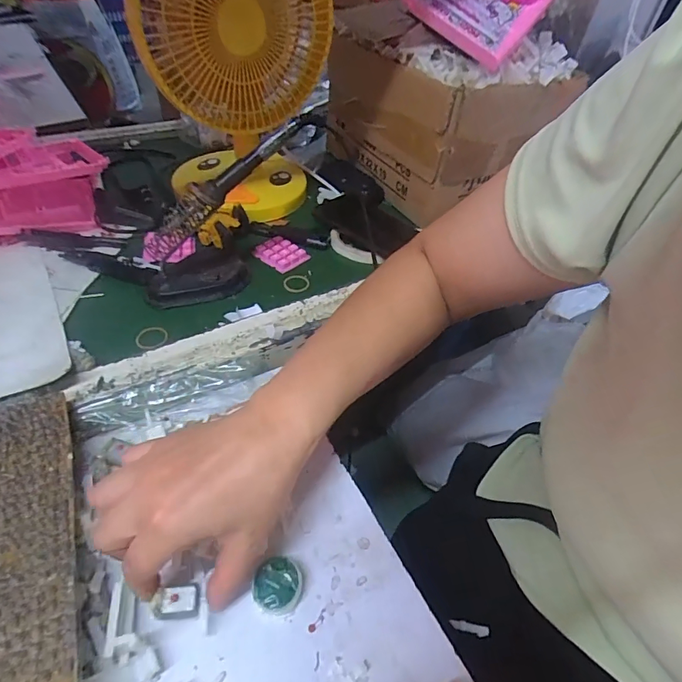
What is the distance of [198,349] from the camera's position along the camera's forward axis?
422mm

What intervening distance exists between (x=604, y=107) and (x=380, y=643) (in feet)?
1.114

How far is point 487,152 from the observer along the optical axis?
0.559 meters

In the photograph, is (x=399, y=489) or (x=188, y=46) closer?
(x=188, y=46)

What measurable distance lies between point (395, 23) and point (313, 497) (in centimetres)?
55.1

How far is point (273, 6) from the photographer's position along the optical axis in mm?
505

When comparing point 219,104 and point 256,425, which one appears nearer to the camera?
point 256,425

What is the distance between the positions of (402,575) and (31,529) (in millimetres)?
246

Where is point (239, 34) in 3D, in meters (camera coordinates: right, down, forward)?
(-0.117, -0.354, 0.505)

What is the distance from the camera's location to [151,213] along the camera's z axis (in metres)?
0.602

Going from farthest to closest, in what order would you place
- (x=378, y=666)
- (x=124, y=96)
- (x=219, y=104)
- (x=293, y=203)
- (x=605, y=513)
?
(x=124, y=96) > (x=293, y=203) > (x=219, y=104) > (x=378, y=666) > (x=605, y=513)

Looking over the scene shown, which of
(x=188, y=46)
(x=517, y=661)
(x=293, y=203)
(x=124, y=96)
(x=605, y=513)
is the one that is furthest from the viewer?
(x=124, y=96)

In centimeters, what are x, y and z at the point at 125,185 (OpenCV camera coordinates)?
(-31.3, -22.6, 63.3)

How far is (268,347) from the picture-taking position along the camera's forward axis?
0.441m

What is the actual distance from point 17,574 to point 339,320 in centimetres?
26.0

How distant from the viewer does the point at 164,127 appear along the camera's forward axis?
2.575 feet

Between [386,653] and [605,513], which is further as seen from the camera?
[386,653]

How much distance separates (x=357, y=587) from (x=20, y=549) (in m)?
0.215

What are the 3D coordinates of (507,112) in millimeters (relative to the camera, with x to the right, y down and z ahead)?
(202, -278, 531)

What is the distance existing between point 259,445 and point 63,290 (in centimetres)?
36.2

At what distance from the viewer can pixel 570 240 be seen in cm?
24.4

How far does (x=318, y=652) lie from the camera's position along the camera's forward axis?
278 millimetres

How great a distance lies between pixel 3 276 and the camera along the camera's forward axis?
49.2 centimetres
